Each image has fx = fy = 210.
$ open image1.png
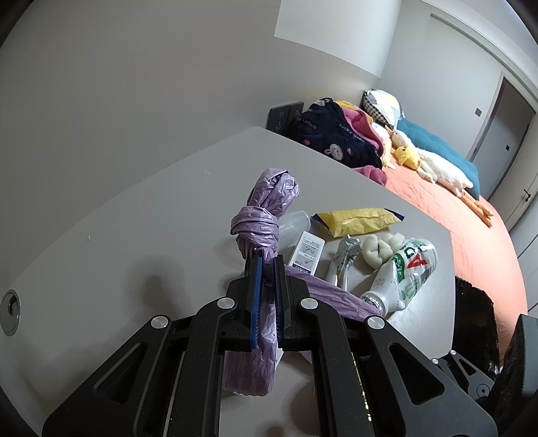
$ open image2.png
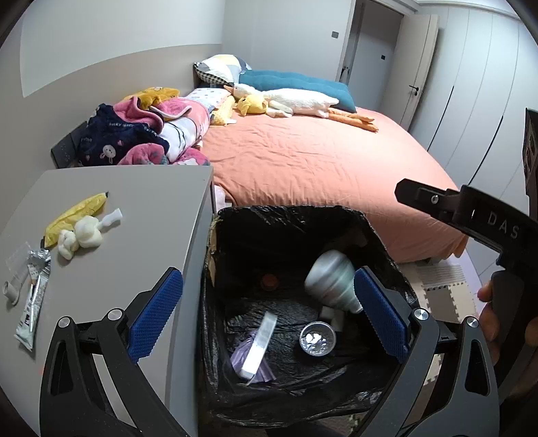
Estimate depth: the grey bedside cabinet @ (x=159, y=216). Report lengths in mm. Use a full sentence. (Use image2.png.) The distance from the camera to the grey bedside cabinet @ (x=159, y=216) is 259mm.
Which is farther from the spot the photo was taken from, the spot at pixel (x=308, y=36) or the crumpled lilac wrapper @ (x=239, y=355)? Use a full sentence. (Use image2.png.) Out of the spot at pixel (x=308, y=36) and the crumpled lilac wrapper @ (x=239, y=355), the one further from the camera is the spot at pixel (x=308, y=36).
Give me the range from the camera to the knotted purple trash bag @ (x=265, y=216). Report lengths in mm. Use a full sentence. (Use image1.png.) The scene depth at the knotted purple trash bag @ (x=265, y=216) is 130mm.
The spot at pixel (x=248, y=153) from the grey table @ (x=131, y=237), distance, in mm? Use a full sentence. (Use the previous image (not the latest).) The distance of the spot at pixel (x=248, y=153) from the grey table @ (x=131, y=237) is about 247mm.
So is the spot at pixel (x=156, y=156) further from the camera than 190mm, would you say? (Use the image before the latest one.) Yep
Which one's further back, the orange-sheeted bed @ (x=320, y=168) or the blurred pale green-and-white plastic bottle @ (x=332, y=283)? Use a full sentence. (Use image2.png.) In terms of distance to the camera, between the orange-sheeted bed @ (x=320, y=168) and the blurred pale green-and-white plastic bottle @ (x=332, y=283) the larger belongs to the orange-sheeted bed.
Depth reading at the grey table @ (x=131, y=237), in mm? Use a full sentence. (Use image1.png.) In camera coordinates, the grey table @ (x=131, y=237) has a depth of 209mm.
